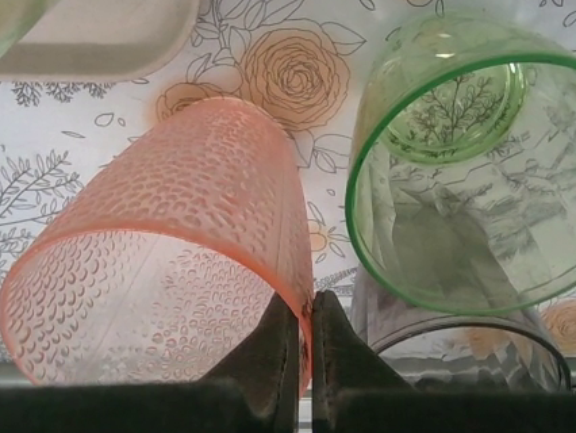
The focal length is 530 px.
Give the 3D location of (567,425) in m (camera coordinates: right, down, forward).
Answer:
(0.018, 0.013, 0.032)

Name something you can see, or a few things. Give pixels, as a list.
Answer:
- salmon dimpled glass (152, 275)
- dark grey glass (463, 349)

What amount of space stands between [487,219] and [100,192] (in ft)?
0.520

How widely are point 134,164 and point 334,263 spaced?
0.404ft

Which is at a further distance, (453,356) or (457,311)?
(453,356)

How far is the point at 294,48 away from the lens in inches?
7.33

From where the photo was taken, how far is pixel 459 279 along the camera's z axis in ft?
0.501

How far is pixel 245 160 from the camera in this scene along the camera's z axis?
14.9 cm

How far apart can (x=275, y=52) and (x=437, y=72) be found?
0.289ft

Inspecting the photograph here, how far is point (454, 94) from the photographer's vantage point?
0.191 meters

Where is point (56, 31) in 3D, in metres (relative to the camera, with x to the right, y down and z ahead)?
(-0.079, -0.063, 0.186)

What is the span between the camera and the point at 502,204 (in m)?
0.215

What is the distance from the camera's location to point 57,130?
0.691ft

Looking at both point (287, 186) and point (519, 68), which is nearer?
point (287, 186)

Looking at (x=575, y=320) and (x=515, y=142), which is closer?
(x=515, y=142)

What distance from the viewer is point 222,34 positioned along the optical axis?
185mm

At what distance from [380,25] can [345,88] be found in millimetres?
25

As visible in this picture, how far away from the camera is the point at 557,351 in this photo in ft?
0.497
